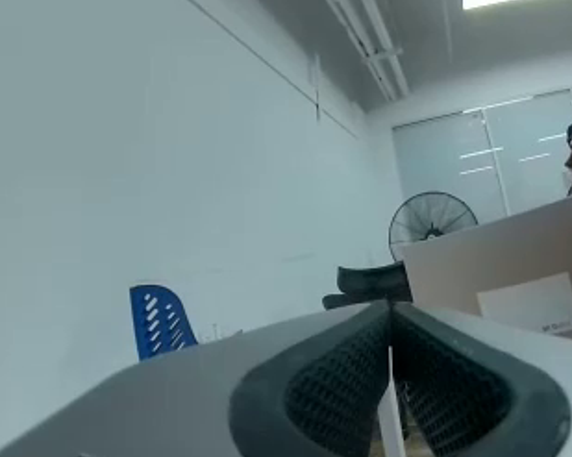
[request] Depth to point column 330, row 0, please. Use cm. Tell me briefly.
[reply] The distance between the lens and point column 330, row 0 is 151.8 cm.
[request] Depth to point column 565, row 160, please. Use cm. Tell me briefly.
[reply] The distance between the lens and point column 565, row 160 is 191.6 cm.
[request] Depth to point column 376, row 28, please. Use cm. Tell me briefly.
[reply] The distance between the lens and point column 376, row 28 is 178.8 cm.
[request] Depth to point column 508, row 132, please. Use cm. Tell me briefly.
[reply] The distance between the lens and point column 508, row 132 is 225.7 cm.
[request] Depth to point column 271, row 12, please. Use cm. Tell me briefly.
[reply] The distance between the lens and point column 271, row 12 is 159.0 cm.
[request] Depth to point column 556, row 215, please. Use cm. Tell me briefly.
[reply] The distance between the lens and point column 556, row 215 is 16.7 cm.
